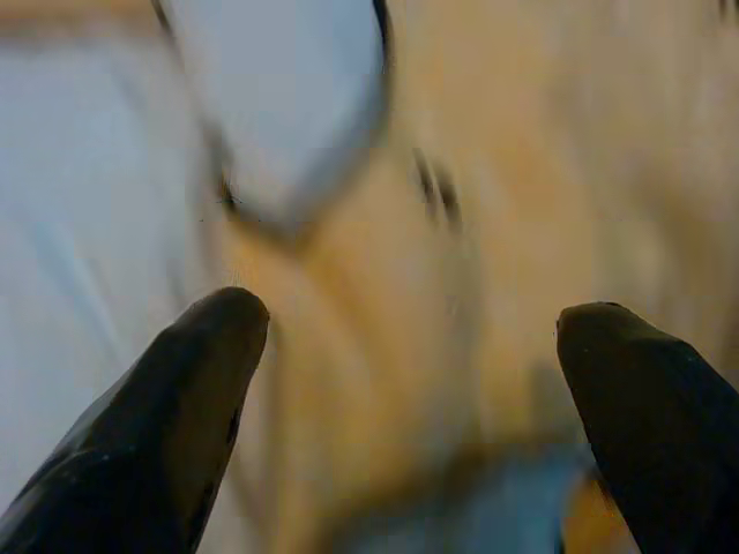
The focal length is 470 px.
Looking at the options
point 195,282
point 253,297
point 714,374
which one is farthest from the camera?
point 195,282

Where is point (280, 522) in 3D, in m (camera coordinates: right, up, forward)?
(-0.025, -0.064, 0.123)

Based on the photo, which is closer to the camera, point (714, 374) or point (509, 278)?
point (714, 374)

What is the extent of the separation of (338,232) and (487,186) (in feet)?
0.18

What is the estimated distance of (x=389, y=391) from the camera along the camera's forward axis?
5.30 inches

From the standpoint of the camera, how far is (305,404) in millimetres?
127

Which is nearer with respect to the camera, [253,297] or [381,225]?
[253,297]

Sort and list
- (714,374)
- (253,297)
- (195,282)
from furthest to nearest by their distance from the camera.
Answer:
(195,282), (253,297), (714,374)

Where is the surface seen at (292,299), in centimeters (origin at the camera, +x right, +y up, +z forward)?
(-2.3, -0.5, 13.2)

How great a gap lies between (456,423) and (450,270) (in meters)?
0.05

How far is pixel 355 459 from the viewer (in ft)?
0.43

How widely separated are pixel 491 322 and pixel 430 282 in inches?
0.98

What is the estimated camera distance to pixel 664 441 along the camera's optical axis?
0.214ft

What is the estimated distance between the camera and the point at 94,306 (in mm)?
132

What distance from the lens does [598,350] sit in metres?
0.09

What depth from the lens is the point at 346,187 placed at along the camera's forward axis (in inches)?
5.68

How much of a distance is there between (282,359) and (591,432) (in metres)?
0.08

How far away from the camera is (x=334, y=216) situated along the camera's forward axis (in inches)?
5.54

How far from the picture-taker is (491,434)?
151 millimetres

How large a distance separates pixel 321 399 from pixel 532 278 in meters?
0.08

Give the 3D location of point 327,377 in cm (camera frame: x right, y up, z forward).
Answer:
(-1.3, -2.7, 12.9)

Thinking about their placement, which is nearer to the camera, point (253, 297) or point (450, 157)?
point (253, 297)

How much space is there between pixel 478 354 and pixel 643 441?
0.258 feet
